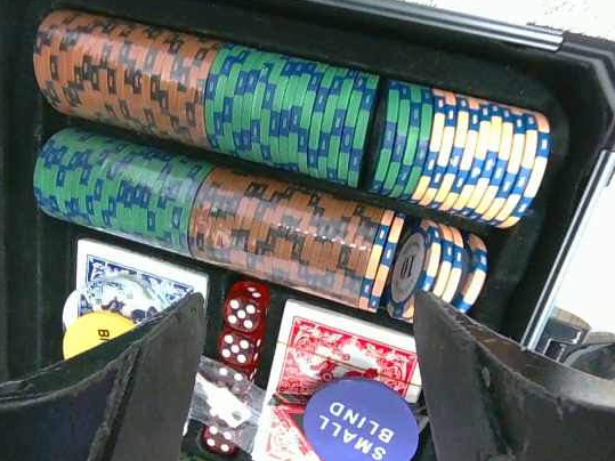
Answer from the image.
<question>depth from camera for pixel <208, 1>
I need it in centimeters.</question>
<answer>I'd estimate 15.3 cm.</answer>
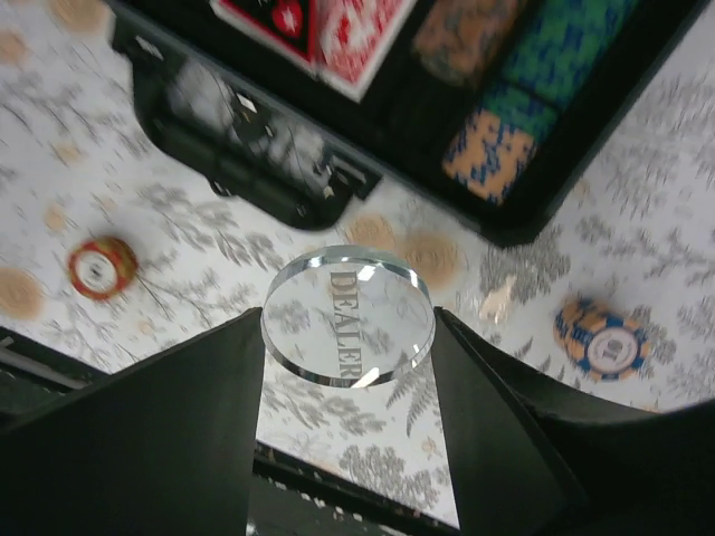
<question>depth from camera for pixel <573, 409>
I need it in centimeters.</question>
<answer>I'd estimate 6.7 cm.</answer>
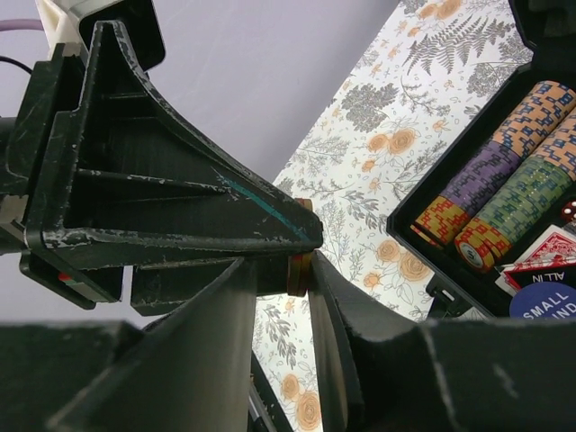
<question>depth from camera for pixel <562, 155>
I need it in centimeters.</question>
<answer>I'd estimate 28.0 cm.</answer>
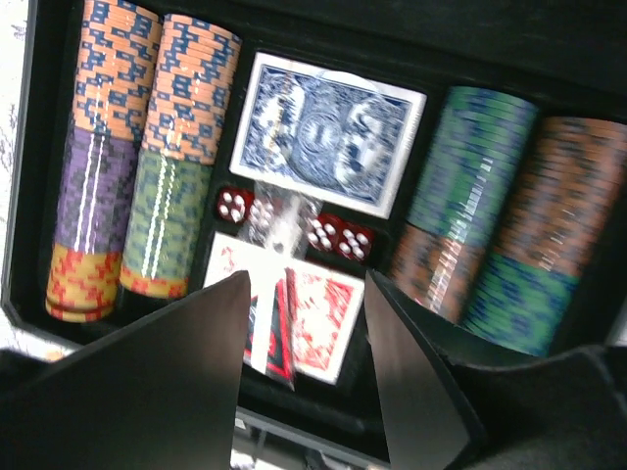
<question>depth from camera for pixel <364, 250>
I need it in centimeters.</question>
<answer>I'd estimate 20.9 cm.</answer>
